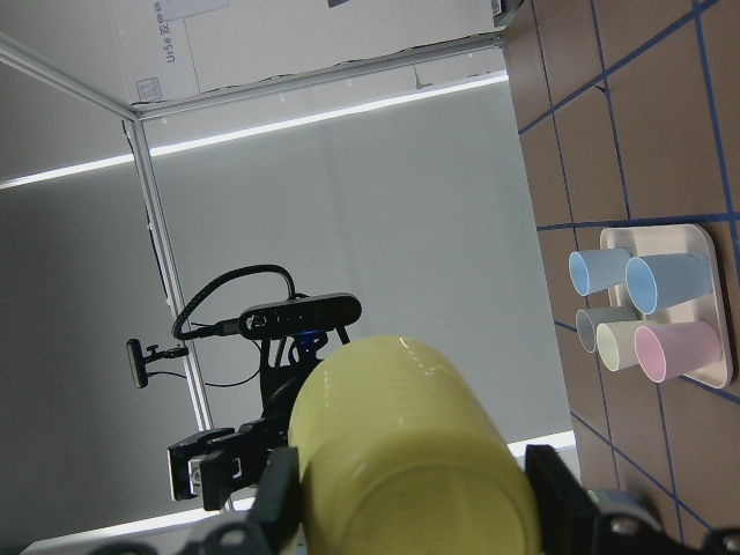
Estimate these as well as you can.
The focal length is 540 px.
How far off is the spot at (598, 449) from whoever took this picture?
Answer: 1.237 m
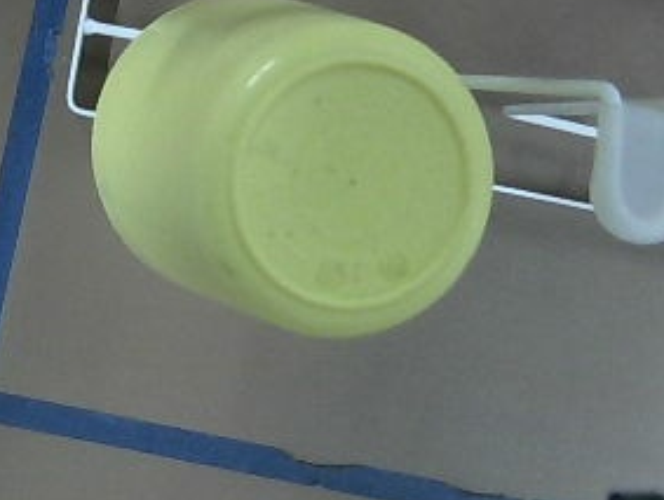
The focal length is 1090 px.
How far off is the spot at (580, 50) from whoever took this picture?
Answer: 0.365 m
